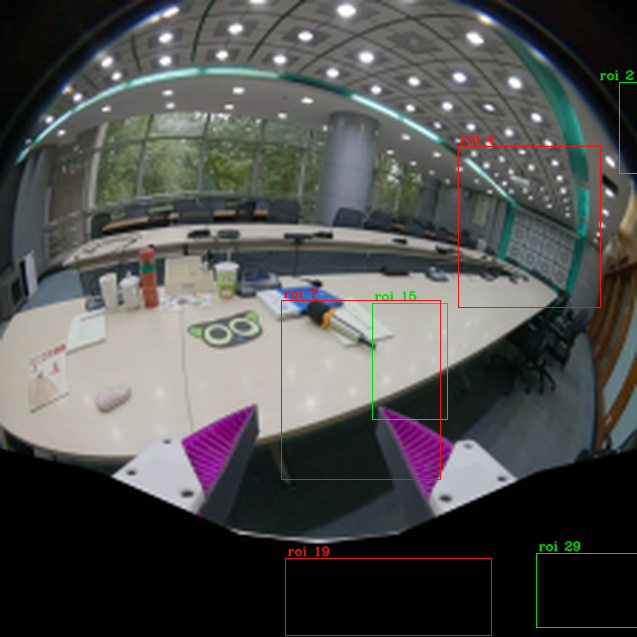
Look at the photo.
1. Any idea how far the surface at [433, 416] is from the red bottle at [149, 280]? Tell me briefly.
Roughly 1.82 m.
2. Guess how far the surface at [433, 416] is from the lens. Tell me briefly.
Estimated at 1.51 m.
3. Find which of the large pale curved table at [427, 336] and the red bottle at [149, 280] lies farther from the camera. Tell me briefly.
Probably the large pale curved table.
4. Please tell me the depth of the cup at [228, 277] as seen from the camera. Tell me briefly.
0.88 m or so.
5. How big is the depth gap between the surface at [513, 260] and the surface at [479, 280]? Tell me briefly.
4.82 m more distance.
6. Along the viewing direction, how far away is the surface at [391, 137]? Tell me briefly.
The surface at [391, 137] sits about 4.61 m away.
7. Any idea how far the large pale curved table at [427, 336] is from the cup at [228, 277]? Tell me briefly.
~0.79 m
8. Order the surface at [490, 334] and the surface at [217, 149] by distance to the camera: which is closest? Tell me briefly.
The surface at [490, 334] is nearer.
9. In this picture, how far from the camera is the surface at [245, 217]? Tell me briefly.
That's 3.10 m.
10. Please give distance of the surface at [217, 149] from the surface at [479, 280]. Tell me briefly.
Approximately 5.49 m.
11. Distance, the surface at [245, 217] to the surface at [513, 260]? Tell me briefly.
Estimated: 9.20 m.
